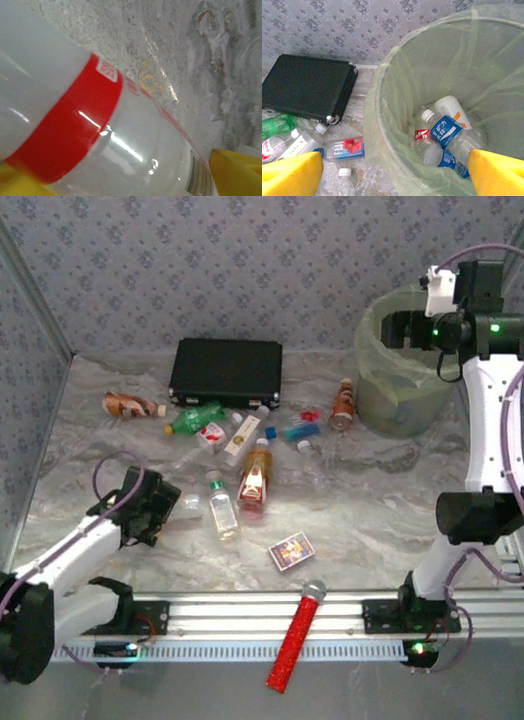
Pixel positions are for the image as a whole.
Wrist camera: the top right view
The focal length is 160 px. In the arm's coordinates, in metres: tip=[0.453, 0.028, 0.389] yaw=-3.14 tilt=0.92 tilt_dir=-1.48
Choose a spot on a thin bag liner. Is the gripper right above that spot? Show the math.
Thin bag liner: at (385, 86)
Going straight down, the gripper lands at: (404, 168)
Offset right in the image ≈ -0.022 m
Offset up in the image ≈ 0.104 m
Image right, in the arm's axes = (cos(yaw), sin(yaw)) = (cos(-3.14), sin(-3.14)) = (-1.000, -0.002)
Image up, in the arm's axes = (-sin(yaw), cos(yaw)) = (0.002, -1.000)
Move = offset right × image right + offset up × image up = -0.022 × (-1.000, -0.002) + 0.104 × (0.002, -1.000) = (0.022, -0.104) m
Goal = tip + move = (0.453, 0.028) + (0.022, -0.104) = (0.475, -0.076) m
Length of the move = √(0.022² + (-0.104)²) = 0.106 m
Lined up (within 0.02 m)? 0.106 ≥ 0.02, so no
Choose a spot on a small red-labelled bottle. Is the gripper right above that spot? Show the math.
Small red-labelled bottle: at (422, 134)
Going straight down, the gripper lands at: (404, 168)
Offset right in the image ≈ 0.032 m
Offset up in the image ≈ 0.091 m
Image right, in the arm's axes = (cos(yaw), sin(yaw)) = (cos(-3.14), sin(-3.14)) = (-1.000, -0.002)
Image up, in the arm's axes = (-sin(yaw), cos(yaw)) = (0.002, -1.000)
Move = offset right × image right + offset up × image up = 0.032 × (-1.000, -0.002) + 0.091 × (0.002, -1.000) = (-0.032, -0.091) m
Goal = tip + move = (0.453, 0.028) + (-0.032, -0.091) = (0.421, -0.063) m
Length of the move = √((-0.032)² + (-0.091)²) = 0.096 m
Lined up (within 0.02 m)? 0.096 ≥ 0.02, so no
